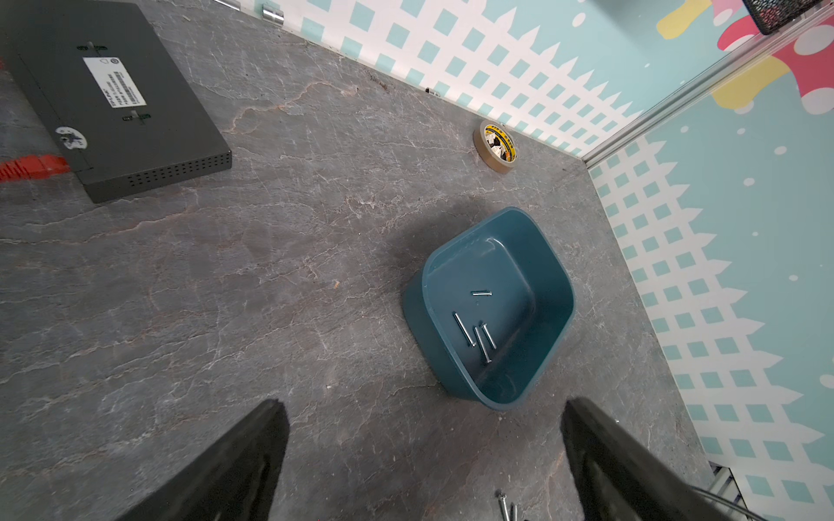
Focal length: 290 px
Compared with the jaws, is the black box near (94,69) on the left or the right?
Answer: Left
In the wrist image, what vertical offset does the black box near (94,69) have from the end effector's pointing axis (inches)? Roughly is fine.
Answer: 4 in up
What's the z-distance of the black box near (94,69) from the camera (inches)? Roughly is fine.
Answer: ~9 in
